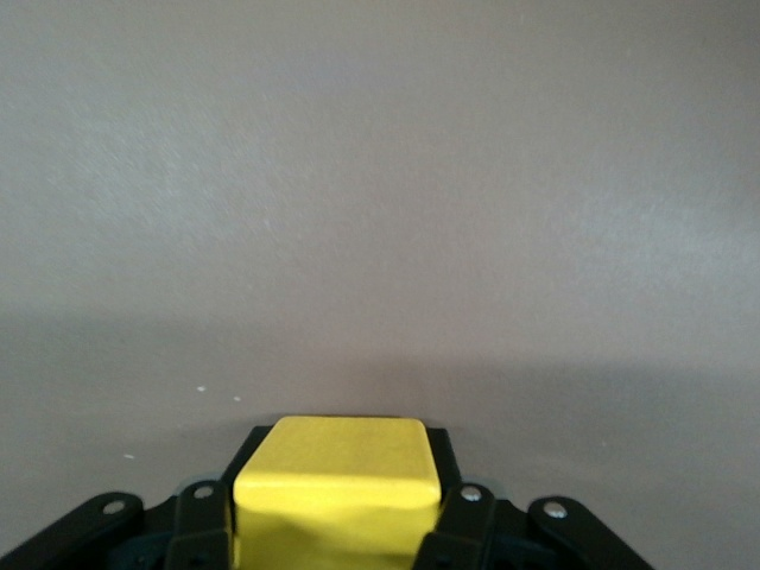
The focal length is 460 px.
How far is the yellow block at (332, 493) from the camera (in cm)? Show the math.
Real span ≈ 4.9 cm
Endpoints: (234, 493), (439, 493)
Span in pixels = 439 - 234 = 205 px
Distance = focal length · real span / span in pixels = 460 · 4.9 / 205 = 11.0 cm
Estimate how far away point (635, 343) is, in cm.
16.1
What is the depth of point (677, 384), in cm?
16.2
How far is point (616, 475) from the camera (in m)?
0.162
